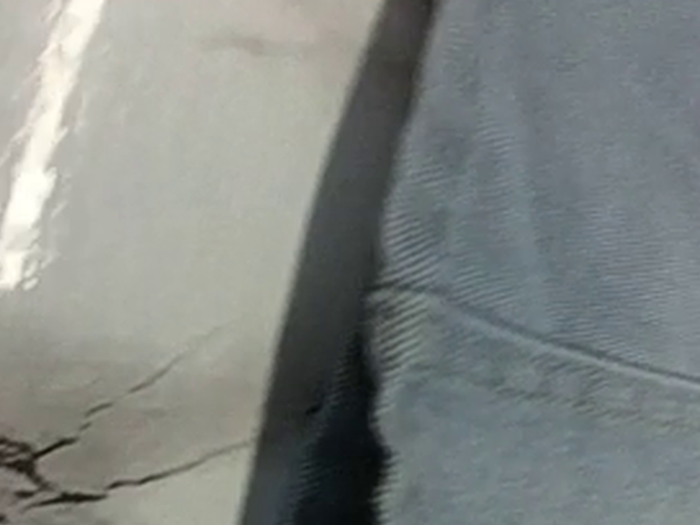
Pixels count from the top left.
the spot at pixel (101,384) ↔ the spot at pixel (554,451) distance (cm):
8.8
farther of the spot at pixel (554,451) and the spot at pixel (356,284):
spot at pixel (554,451)
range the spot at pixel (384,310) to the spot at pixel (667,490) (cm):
9.7
